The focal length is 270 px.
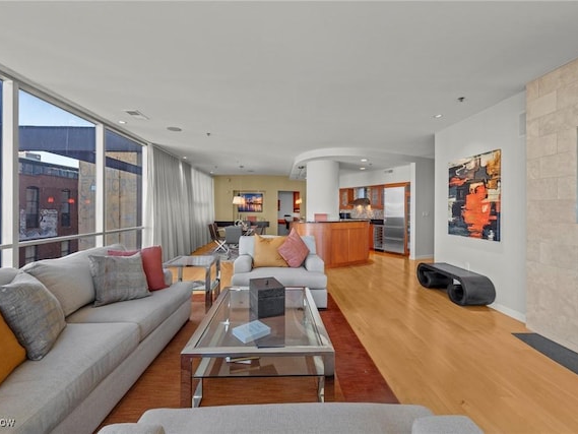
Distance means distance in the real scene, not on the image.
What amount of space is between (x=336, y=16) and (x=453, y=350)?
116 inches

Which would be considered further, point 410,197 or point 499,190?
point 410,197

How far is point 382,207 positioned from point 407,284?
4.10 meters

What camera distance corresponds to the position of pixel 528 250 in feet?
9.76

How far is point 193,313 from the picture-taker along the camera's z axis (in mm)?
3271

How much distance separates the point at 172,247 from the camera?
653cm

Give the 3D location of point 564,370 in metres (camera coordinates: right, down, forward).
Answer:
(2.20, 1.23, 2.22)

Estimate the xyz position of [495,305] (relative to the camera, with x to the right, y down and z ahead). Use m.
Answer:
(2.69, 1.16, 3.60)

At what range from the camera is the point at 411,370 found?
2171 mm

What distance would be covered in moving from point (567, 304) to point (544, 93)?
2087mm

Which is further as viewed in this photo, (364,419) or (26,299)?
(26,299)

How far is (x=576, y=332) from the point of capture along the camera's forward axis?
251 cm

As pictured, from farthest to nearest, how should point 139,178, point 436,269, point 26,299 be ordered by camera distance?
point 139,178, point 436,269, point 26,299

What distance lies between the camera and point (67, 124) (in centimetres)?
367

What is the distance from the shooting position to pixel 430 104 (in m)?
3.61

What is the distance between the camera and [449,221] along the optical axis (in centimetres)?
446

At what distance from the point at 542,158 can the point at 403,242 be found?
196 inches

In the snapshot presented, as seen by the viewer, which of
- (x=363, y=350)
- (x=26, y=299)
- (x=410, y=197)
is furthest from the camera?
(x=410, y=197)

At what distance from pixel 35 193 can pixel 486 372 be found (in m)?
4.88

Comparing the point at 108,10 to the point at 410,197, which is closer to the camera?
the point at 108,10

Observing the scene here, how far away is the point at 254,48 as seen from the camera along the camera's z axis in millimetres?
2328

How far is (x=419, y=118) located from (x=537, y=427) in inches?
148

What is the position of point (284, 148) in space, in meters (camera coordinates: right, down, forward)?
(-0.11, -1.57, 6.25)
